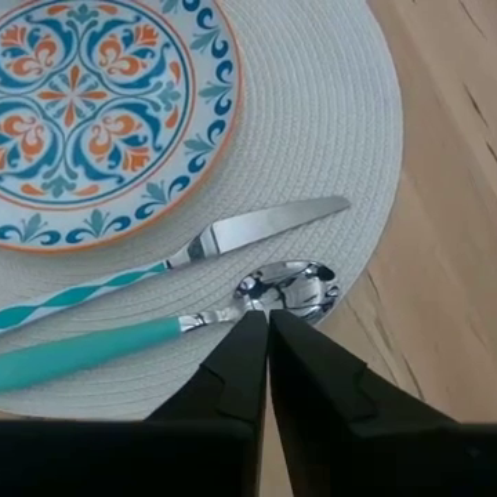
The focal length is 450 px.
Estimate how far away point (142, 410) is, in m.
0.228
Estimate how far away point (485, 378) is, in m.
0.229
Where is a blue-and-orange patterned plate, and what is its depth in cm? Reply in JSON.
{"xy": [64, 101], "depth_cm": 26.8}
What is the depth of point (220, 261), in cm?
24.6
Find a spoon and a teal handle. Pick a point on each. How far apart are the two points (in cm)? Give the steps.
Spoon: at (291, 285), depth ≈ 22.8 cm
Teal handle: at (15, 370), depth ≈ 22.3 cm
Gap across the image ≈ 14.6 cm
Depth gap = 22.8 - 22.3 = 0.5 cm
Total distance = sqrt(gap across the image^2 + depth gap^2) = sqrt(14.6^2 + 0.5^2) = 14.6 cm
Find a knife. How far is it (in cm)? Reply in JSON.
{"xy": [251, 227], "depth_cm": 24.8}
